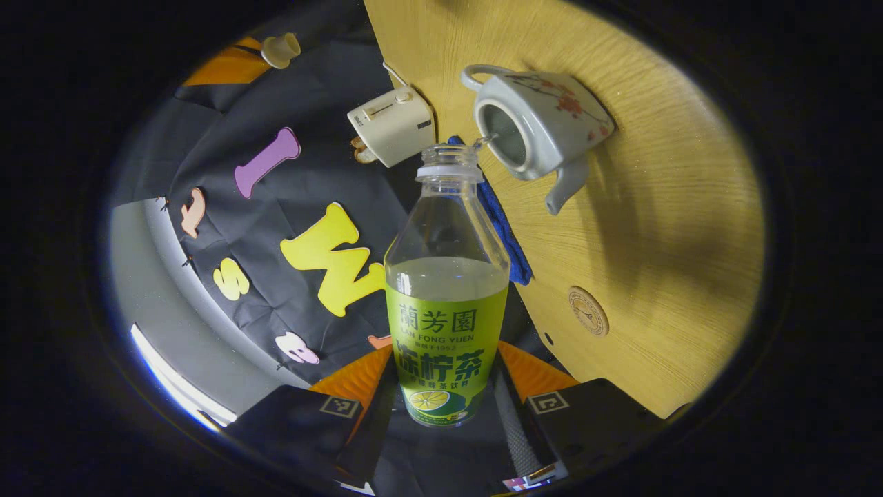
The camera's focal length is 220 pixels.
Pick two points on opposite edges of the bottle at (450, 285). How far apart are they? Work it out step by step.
Real size ≈ 5.4 cm
Edges: (386, 285), (508, 285)
Size in pixels = 508 - 386 = 122 px
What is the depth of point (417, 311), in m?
0.088
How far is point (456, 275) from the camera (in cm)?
8.5
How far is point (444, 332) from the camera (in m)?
0.088
